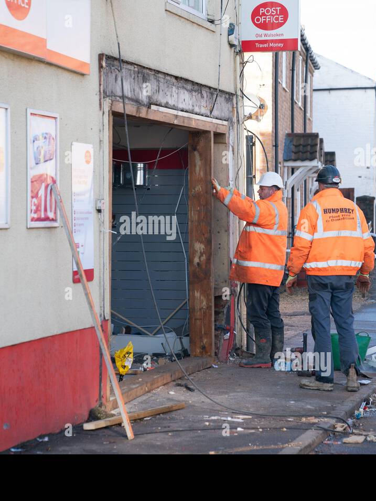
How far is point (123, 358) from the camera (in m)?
7.703
